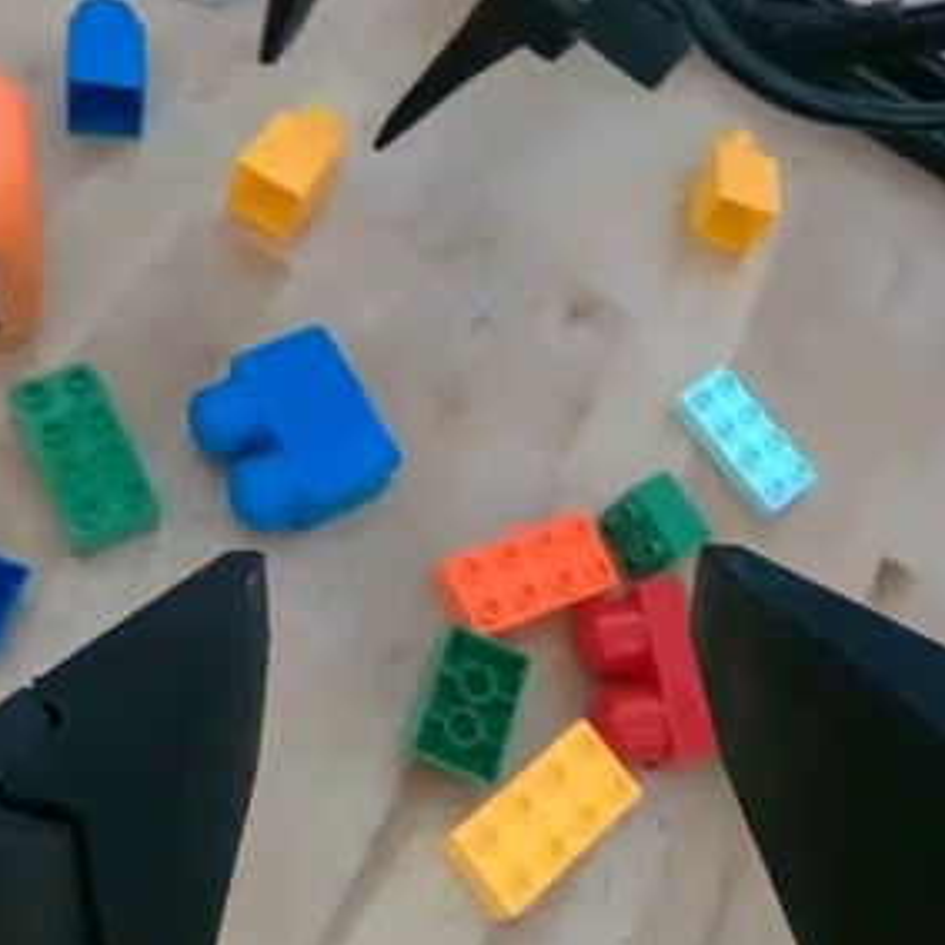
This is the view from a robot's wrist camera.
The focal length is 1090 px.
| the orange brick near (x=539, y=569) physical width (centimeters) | 3.1 |
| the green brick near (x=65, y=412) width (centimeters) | 3.2 |
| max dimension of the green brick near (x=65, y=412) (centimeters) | 6.6 |
